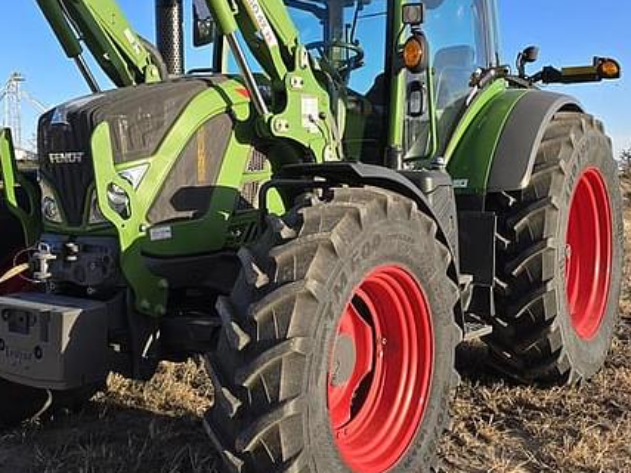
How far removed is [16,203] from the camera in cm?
412

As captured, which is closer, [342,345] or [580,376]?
[342,345]

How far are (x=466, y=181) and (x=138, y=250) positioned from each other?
7.20 feet

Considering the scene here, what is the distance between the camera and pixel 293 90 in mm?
4094

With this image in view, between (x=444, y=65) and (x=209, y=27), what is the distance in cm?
149

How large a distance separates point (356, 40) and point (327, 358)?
2360 mm

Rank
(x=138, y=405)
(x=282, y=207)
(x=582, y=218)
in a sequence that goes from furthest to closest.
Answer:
(x=582, y=218) → (x=138, y=405) → (x=282, y=207)

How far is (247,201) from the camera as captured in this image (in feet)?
13.6

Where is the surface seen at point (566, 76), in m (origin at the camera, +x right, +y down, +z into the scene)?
(1.86, -1.19, 6.42)

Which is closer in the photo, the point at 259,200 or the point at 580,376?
the point at 259,200

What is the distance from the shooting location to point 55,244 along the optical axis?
3.84 meters

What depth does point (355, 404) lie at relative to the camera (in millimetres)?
3750

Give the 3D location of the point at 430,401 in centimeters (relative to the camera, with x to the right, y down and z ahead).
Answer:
(49, 70, 366)

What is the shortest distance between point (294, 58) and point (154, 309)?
4.67 feet

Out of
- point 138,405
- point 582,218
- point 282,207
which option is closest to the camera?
point 282,207

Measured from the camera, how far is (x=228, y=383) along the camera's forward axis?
292cm

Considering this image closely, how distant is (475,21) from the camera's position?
18.6 ft

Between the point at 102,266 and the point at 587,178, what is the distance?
144 inches

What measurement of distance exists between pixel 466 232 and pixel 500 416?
3.33 ft

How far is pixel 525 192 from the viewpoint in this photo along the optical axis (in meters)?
5.13

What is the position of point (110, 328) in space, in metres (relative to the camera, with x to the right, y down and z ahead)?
(-0.87, 0.39, 3.57)

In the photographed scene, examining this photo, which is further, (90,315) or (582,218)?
(582,218)

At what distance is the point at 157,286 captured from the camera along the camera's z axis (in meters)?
3.75
